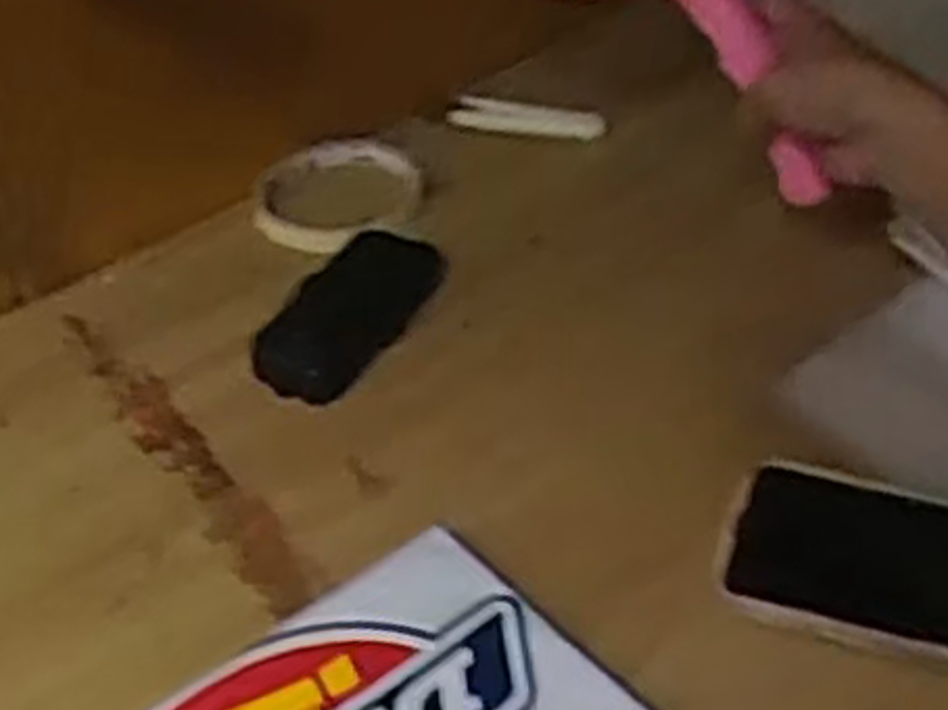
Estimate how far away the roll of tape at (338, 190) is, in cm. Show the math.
Edges: (257, 229), (412, 160)
Physical span ≈ 8.9 cm
Apparent span = sqrt((412 - 257)^2 + (229 - 160)^2) = 170 px
Focal length ≈ 1450 px
Distance = focal length * physical span / apparent span = 1450 * 8.9 / 170 = 75.9 cm
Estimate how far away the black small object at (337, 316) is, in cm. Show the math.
Edges: (421, 239), (272, 392)
Physical span ≈ 10.3 cm
Apparent span = sqrt((421 - 272)^2 + (392 - 239)^2) = 214 px
Distance = focal length * physical span / apparent span = 1450 * 10.3 / 214 = 69.8 cm
